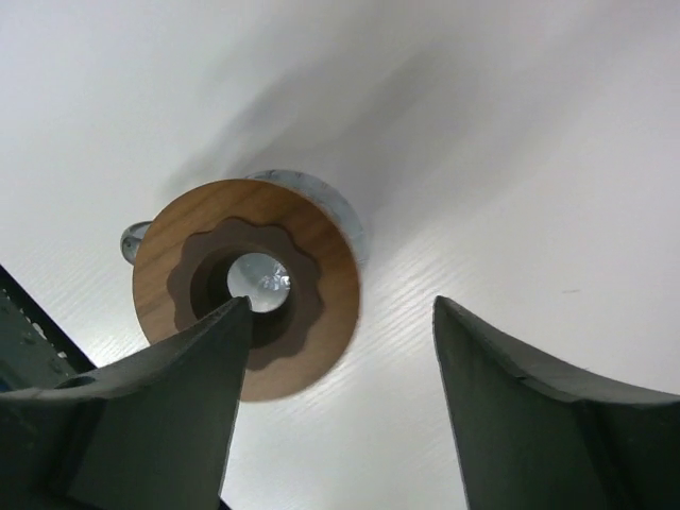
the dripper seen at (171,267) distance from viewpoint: 184 millimeters
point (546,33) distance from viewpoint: 248 millimeters
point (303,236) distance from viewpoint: 171 millimeters
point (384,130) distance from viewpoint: 267 millimeters
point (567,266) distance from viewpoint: 273 millimeters
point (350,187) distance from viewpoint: 276 millimeters
